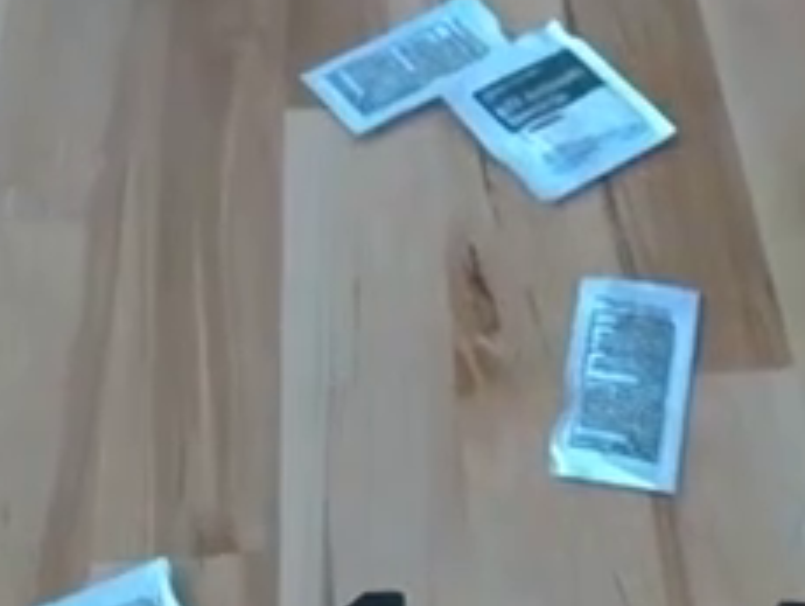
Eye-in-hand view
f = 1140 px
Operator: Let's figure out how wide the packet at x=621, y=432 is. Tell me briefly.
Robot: The packet at x=621, y=432 is approximately 1.2 inches in width.
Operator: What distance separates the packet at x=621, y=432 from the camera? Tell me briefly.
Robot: From where the picture was taken, the packet at x=621, y=432 is about 11.1 inches away.
